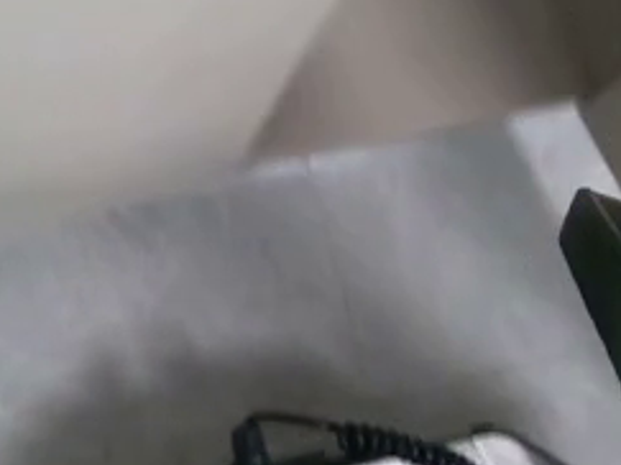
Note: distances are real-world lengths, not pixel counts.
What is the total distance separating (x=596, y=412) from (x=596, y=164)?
0.948 feet

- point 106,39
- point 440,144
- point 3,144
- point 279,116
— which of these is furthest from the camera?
point 440,144

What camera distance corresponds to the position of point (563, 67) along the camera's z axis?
0.881 meters

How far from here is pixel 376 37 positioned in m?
0.827

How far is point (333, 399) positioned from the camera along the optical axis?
2.818ft

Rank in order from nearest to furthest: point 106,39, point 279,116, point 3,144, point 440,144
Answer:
point 106,39 → point 3,144 → point 279,116 → point 440,144

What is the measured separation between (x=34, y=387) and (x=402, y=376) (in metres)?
0.376

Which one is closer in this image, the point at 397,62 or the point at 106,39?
the point at 106,39

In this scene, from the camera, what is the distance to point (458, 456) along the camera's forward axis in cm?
62.7

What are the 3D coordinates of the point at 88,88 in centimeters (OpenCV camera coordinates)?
(-13.4, -8.6, 48.9)

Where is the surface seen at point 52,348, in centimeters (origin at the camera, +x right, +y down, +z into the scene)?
(-25.1, 11.3, 78.1)

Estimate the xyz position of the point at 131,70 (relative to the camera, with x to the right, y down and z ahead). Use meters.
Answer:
(-0.105, -0.094, 0.481)

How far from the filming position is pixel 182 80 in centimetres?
52.2

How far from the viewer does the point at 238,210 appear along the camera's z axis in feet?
2.871

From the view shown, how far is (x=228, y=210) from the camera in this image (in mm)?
872

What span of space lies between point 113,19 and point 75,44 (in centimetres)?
2.9

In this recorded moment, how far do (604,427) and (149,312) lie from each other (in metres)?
0.505

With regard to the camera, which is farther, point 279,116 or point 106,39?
point 279,116

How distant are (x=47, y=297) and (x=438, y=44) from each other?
45.6 cm

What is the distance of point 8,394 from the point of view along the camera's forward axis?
758 mm

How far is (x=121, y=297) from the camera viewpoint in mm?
814

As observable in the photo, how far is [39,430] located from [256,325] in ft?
0.783

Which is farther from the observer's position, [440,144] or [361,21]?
[440,144]
